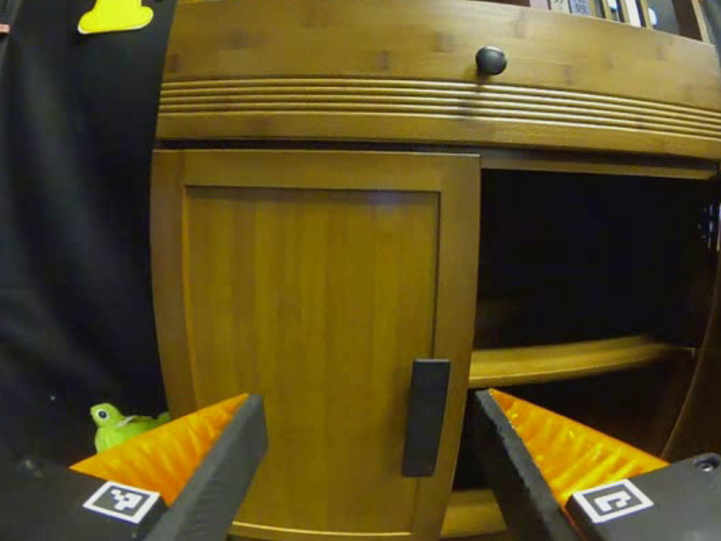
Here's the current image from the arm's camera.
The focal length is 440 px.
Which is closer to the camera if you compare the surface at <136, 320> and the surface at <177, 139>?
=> the surface at <177, 139>
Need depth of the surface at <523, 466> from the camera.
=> approximately 0.101 m
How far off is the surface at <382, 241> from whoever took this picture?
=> approximately 0.344 m
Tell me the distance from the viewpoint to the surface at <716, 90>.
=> approximately 0.299 m
